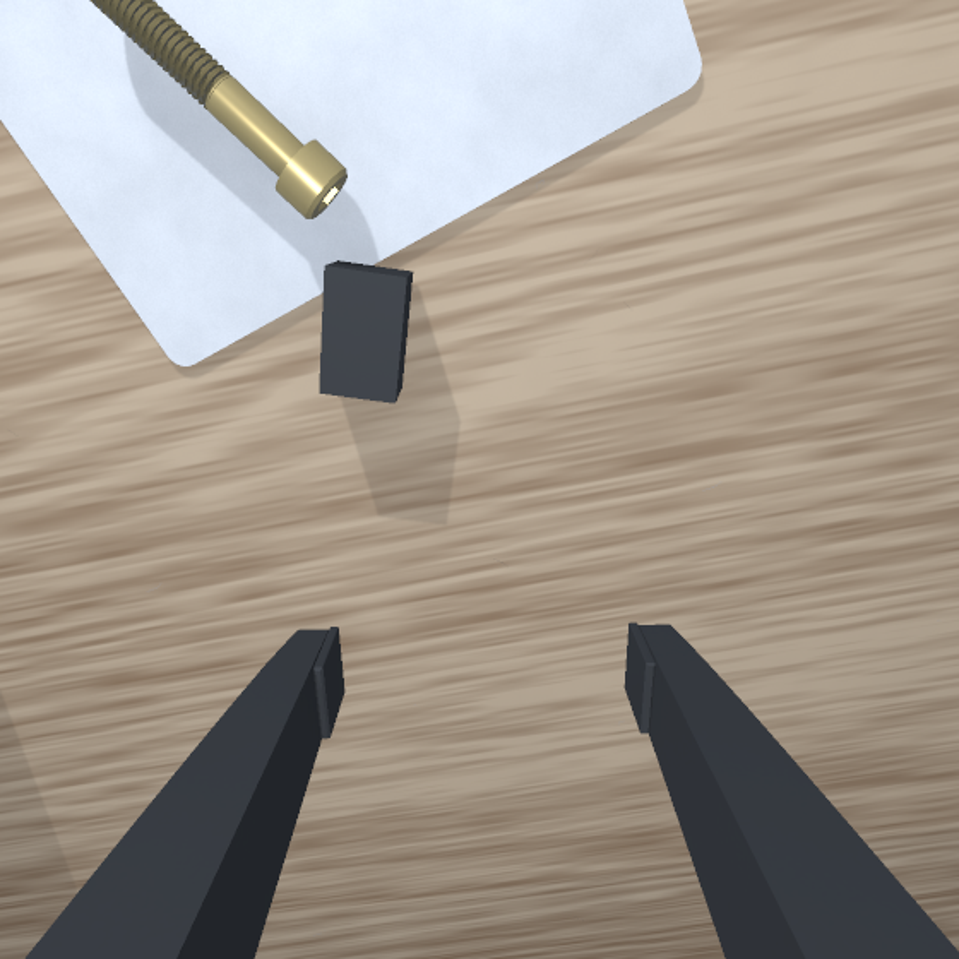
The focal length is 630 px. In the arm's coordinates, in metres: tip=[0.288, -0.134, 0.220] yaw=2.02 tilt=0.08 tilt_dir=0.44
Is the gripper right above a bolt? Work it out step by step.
Bolt: at (232, 105)
Spot straight below the gripper: (480, 412)
Error right in the image ≈ -0.088 m
Error up in the image ≈ 0.124 m
Image right, in the arm's axes = (cos(yaw), sin(yaw)) = (cos(2.02), sin(2.02)) = (-0.434, 0.901)
Image up, in the arm's axes = (-sin(yaw), cos(yaw)) = (-0.901, -0.434)
Move = error right · image right + error up · image up = -0.088 · (-0.434, 0.901) + 0.124 · (-0.901, -0.434) = (-0.074, -0.133) m
Goal = tip + move = (0.288, -0.134) + (-0.074, -0.133) = (0.214, -0.267) m
Distance to move = √((-0.074)² + (-0.133)²) = 0.152 m
Lined up (within 0.02 m)? 0.152 ≥ 0.02, so no
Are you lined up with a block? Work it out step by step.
Block: at (363, 331)
Spot straight below the gripper: (480, 412)
Error right in the image ≈ -0.047 m
Error up in the image ≈ 0.044 m
Image right, in the arm's axes = (cos(yaw), sin(yaw)) = (cos(2.02), sin(2.02)) = (-0.434, 0.901)
Image up, in the arm's axes = (-sin(yaw), cos(yaw)) = (-0.901, -0.434)
Move = error right · image right + error up · image up = -0.047 · (-0.434, 0.901) + 0.044 · (-0.901, -0.434) = (-0.019, -0.061) m
Goal = tip + move = (0.288, -0.134) + (-0.019, -0.061) = (0.269, -0.195) m
Distance to move = √((-0.019)² + (-0.061)²) = 0.064 m
Lined up (within 0.02 m)? 0.064 ≥ 0.02, so no
